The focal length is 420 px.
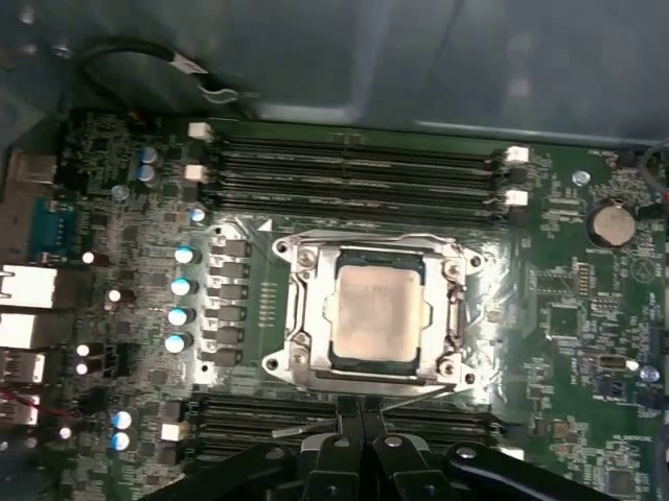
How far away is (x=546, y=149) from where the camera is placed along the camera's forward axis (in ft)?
0.68

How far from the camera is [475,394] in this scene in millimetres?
196

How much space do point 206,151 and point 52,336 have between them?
10.6cm

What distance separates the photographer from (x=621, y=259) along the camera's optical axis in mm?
203

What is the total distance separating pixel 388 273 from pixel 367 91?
0.08 meters

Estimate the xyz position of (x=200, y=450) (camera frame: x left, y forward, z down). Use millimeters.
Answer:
(60, 187, 89)

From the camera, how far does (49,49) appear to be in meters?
0.15

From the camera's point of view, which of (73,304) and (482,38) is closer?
(482,38)

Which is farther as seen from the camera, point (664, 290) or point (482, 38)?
point (664, 290)

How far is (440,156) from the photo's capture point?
0.20 m

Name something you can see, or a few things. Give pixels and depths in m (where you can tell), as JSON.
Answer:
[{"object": "cpu cover", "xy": [306, 313], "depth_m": 0.193}, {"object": "thin wire lever", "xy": [418, 399]}, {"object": "coin battery", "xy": [613, 221], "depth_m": 0.199}]

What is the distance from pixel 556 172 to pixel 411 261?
0.09 meters

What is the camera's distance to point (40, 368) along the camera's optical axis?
179mm

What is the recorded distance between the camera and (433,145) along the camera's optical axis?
0.20 metres

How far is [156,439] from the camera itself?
191 millimetres

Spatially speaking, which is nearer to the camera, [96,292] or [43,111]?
[43,111]

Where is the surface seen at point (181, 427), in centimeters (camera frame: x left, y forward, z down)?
(6.4, 17.6, 7.4)

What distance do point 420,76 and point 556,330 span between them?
0.14 metres
